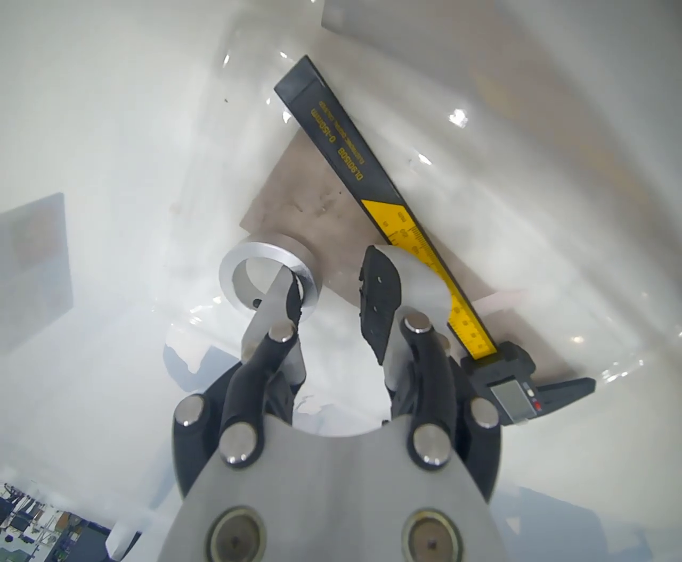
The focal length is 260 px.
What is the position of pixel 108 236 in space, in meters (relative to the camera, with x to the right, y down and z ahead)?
(-0.131, -0.020, 0.137)

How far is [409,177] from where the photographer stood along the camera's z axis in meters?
0.101

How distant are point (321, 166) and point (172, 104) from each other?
0.211 feet

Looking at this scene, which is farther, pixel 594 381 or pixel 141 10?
pixel 594 381

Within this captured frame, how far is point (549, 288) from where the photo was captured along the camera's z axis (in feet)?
0.392

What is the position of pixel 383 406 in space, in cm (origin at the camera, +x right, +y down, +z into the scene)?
(3.4, 10.4, 19.3)

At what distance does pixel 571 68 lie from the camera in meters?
0.075

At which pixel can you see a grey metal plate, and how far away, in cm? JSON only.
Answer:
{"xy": [297, 212], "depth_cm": 11.5}

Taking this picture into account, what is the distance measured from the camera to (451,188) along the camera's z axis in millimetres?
101

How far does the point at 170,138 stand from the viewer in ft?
0.341

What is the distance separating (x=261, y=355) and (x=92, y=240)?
143 millimetres

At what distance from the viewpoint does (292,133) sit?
9.7 centimetres

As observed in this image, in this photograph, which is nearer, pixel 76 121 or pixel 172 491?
pixel 76 121

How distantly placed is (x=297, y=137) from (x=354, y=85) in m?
0.027

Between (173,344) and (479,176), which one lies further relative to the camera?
(173,344)

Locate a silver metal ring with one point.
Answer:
(266, 248)

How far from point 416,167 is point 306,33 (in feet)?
0.195

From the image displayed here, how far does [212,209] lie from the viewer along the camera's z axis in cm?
12.0

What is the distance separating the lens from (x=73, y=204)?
0.421 ft
